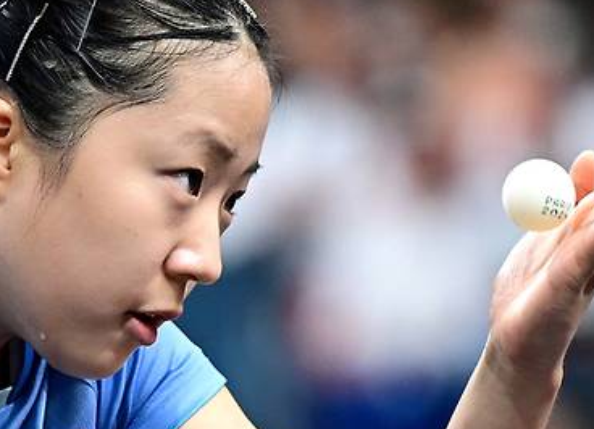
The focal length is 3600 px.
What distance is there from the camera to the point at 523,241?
429 cm

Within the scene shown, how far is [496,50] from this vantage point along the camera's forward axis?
10.8 metres

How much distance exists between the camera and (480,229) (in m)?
10.0

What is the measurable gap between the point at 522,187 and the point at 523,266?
0.11m

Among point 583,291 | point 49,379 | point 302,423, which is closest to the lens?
point 583,291

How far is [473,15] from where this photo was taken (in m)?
11.1

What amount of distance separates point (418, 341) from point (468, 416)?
220 inches

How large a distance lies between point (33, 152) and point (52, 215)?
115 mm

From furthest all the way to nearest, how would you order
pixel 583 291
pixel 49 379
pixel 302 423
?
1. pixel 302 423
2. pixel 49 379
3. pixel 583 291

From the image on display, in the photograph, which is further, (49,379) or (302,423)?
(302,423)

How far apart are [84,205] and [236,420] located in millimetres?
791

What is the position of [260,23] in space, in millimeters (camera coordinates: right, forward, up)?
(-46, 4603, 244)

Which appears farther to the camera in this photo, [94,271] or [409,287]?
[409,287]

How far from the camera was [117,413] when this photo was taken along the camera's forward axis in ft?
16.1

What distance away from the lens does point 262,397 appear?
9.46m

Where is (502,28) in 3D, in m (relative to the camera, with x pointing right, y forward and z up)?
(0.63, 11.10, 0.57)

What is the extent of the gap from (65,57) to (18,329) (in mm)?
367

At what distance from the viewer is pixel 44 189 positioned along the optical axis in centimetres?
426

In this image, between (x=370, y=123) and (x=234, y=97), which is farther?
(x=370, y=123)

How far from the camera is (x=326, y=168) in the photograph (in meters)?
10.5

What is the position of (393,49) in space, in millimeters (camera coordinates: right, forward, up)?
(297, 11135, 511)

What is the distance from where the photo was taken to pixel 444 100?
10606mm

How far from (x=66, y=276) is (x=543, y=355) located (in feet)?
1.88
